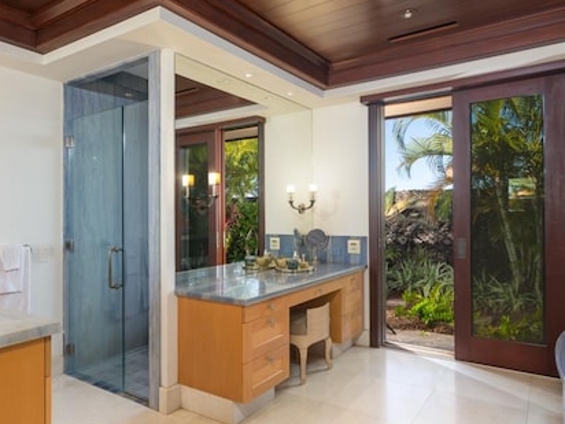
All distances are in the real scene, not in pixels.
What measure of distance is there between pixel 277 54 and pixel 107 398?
2690 millimetres

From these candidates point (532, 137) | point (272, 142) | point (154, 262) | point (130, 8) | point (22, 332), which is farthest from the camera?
point (272, 142)

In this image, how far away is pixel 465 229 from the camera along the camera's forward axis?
3.43 meters

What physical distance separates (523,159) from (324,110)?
1822mm

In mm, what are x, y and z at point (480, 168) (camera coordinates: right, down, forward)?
(1604, -358, 3364)

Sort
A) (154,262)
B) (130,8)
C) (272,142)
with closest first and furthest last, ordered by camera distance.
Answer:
(130,8), (154,262), (272,142)

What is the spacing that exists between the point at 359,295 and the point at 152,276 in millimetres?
1980

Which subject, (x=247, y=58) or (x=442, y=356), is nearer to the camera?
(x=247, y=58)

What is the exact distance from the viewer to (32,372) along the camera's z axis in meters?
1.36

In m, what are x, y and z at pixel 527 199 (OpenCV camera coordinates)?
(1.88, -0.10, 3.20)

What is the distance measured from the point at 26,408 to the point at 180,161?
1832 millimetres

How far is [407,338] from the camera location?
173 inches

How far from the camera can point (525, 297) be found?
3.22 metres

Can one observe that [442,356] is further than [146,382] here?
Yes

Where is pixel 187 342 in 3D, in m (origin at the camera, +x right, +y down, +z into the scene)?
(-0.61, 0.83, 2.64)

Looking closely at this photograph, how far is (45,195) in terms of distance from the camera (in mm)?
3128

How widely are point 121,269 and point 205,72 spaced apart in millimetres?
1538

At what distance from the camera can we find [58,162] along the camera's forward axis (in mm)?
3205

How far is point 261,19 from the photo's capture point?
2.75 meters

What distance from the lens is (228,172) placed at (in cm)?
356

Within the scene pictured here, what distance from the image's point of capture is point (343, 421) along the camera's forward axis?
2.49m

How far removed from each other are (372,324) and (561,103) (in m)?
2.34

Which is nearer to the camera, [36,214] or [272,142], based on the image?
[36,214]
